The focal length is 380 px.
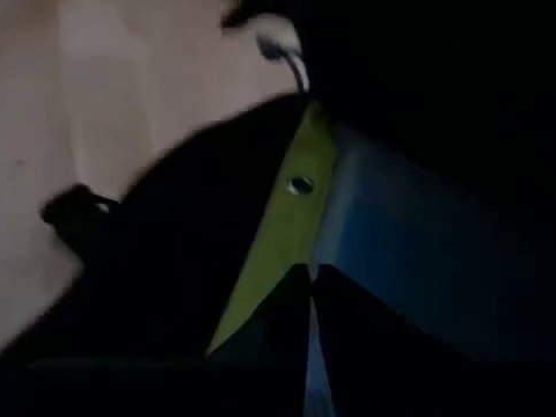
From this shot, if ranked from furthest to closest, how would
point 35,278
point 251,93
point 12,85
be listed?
point 251,93, point 12,85, point 35,278

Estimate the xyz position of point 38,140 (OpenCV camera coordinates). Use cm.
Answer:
(-13.7, -3.9, 21.4)

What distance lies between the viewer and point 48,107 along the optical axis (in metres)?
0.228

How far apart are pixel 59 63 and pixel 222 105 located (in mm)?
111

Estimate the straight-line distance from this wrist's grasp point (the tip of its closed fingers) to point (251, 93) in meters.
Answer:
0.220

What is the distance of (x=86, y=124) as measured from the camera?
0.231 m

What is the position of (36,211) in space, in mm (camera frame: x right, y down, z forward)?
(-124, 1, 193)

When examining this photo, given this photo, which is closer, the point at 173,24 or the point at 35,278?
the point at 35,278

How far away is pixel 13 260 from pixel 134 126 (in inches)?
4.18

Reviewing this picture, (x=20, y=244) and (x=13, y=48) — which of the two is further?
(x=13, y=48)

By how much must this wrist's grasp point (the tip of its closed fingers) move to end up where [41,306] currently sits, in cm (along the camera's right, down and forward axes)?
(-11.9, 2.6, 6.2)

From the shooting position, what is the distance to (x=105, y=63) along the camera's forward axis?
26.2 centimetres

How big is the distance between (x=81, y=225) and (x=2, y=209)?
3.8cm

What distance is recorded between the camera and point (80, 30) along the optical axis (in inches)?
10.66

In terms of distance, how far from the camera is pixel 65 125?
22.5cm

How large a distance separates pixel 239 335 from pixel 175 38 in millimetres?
293

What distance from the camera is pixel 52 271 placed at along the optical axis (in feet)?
0.593

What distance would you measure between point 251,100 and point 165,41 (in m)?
0.083

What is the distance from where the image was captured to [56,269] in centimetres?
18.2

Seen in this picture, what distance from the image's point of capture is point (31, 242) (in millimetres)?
185

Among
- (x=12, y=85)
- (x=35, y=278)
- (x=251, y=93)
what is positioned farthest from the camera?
(x=251, y=93)

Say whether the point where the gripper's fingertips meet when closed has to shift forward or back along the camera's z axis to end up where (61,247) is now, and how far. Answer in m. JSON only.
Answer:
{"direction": "forward", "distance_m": 0.079}

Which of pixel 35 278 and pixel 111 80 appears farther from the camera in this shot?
pixel 111 80

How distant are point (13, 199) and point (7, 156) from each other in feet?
0.092

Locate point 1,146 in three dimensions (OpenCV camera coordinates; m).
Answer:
(-0.152, -0.034, 0.205)

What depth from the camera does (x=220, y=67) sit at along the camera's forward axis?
11.77 inches
